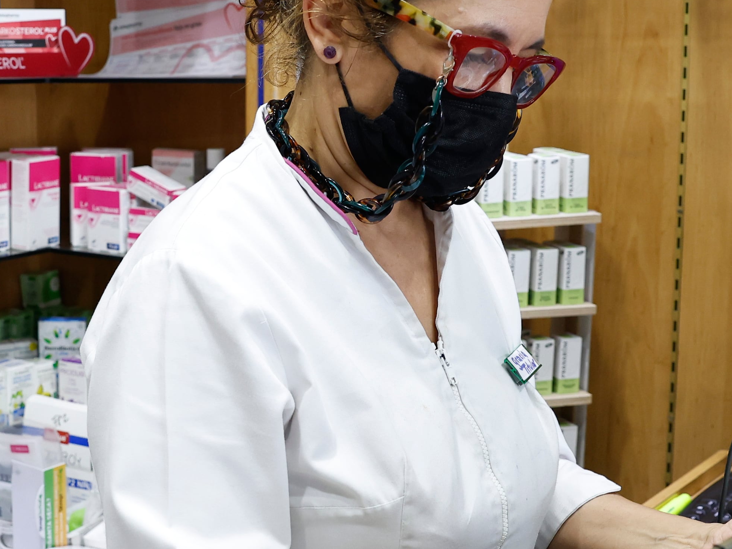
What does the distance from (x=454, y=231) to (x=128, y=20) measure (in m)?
2.11

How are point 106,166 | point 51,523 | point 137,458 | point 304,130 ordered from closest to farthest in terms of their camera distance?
point 137,458 < point 304,130 < point 51,523 < point 106,166

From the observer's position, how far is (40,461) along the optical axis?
2911 mm

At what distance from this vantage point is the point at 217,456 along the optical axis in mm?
1270

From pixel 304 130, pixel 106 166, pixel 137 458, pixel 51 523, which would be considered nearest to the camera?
pixel 137 458

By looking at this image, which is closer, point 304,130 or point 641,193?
point 304,130

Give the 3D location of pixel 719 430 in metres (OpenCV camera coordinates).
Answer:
(0.99, 0.44, 3.78)

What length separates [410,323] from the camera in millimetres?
1493

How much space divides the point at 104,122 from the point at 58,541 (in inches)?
56.0

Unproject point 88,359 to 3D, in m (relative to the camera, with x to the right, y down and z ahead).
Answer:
(-0.30, 0.09, 1.39)

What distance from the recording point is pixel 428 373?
149 cm

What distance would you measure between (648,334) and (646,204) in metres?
0.37

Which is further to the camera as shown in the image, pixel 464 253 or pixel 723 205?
pixel 723 205

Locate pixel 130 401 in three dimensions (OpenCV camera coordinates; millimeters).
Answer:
(-234, 126, 1289)

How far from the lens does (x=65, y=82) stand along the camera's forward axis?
11.6ft

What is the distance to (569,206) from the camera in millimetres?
3590

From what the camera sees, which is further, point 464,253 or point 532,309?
point 532,309

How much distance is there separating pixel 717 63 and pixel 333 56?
2407 millimetres

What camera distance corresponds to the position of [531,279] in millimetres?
3532

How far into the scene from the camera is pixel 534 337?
3.69 m

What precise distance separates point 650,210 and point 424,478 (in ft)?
8.46

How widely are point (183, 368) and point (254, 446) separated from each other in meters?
0.10

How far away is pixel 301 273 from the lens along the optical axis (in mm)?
1418
